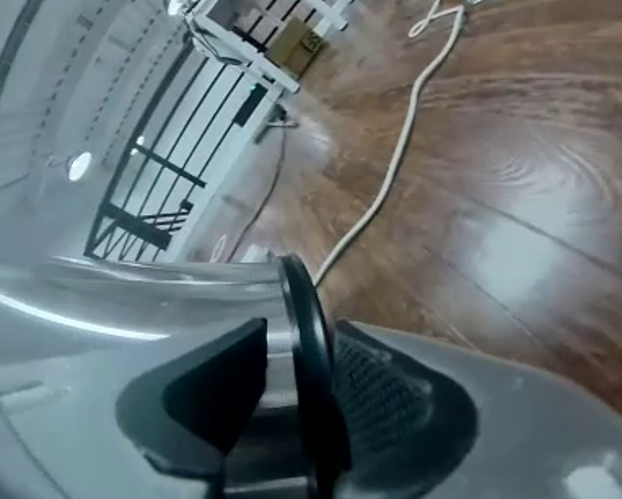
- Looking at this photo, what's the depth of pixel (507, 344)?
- 15.4 centimeters
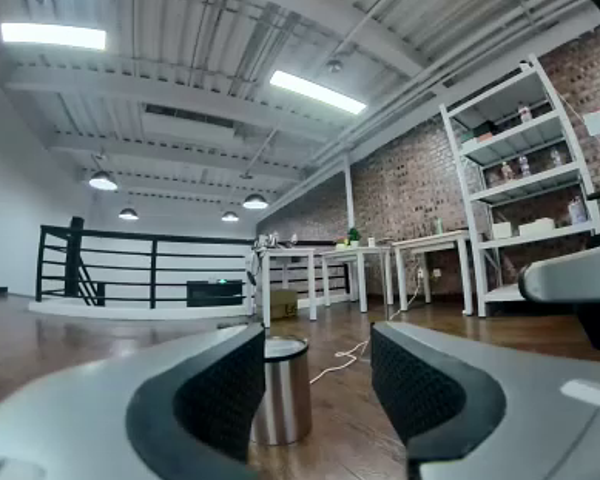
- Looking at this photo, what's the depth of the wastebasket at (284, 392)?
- 60.9 centimeters
